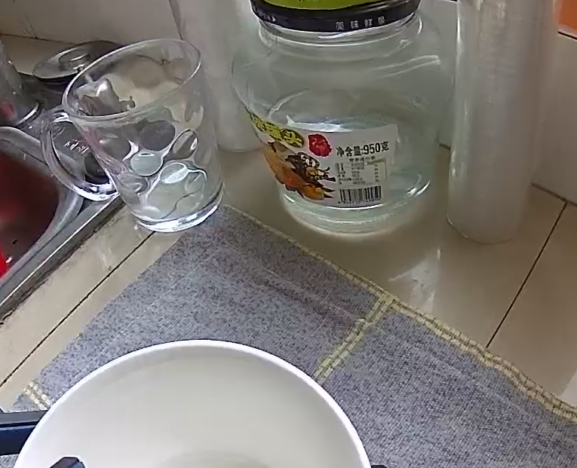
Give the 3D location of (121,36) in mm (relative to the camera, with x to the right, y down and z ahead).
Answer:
(-152, -195, 500)

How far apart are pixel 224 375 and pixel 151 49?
0.767 feet

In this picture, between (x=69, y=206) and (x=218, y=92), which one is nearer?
(x=218, y=92)

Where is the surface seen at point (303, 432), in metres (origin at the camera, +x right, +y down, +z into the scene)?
(0.004, 0.049, 0.134)

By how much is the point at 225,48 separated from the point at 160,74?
0.041 m

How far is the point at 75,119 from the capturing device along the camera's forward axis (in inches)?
10.58

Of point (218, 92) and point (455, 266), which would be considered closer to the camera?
point (455, 266)

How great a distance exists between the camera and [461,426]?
228 mm

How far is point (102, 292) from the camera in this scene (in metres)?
0.310

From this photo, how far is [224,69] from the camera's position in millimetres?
323

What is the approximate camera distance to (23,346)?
0.290 m

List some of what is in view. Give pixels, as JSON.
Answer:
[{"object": "glass mug", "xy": [145, 142]}]

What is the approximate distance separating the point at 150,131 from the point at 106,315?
10.3cm

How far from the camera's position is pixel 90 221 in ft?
1.122

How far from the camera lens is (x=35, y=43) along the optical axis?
596 millimetres

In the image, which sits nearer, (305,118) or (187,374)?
(187,374)

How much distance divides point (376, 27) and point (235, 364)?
16.7cm

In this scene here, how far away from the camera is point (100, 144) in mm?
278
